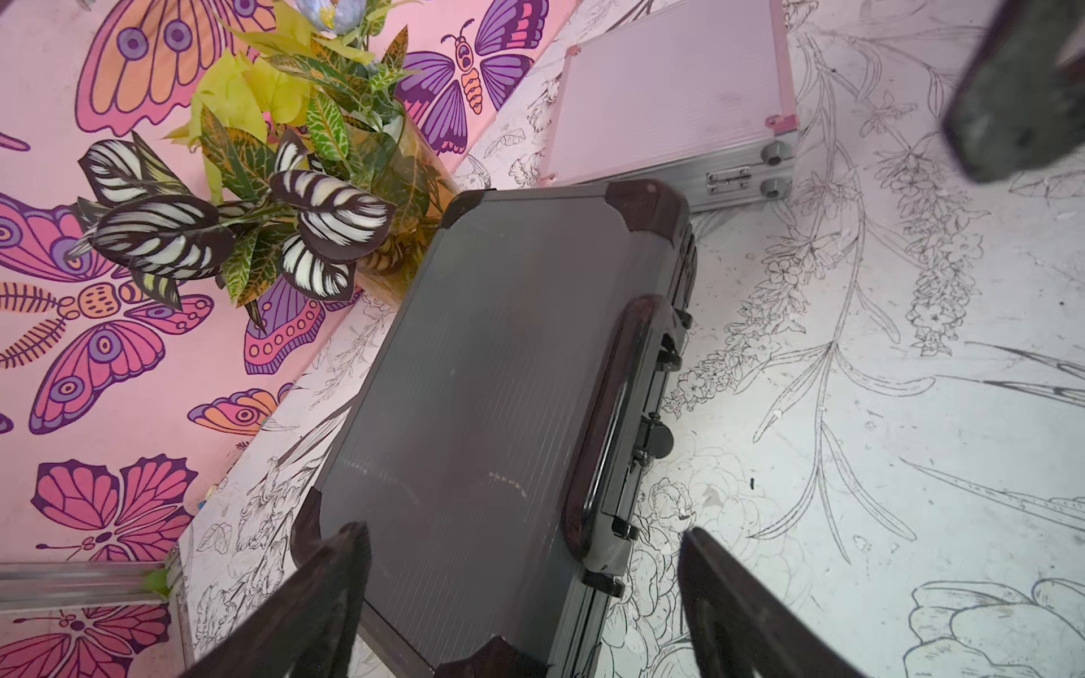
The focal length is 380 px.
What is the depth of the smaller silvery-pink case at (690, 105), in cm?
35.8
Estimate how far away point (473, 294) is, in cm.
29.7
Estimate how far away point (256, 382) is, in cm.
53.8
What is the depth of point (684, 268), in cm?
26.6
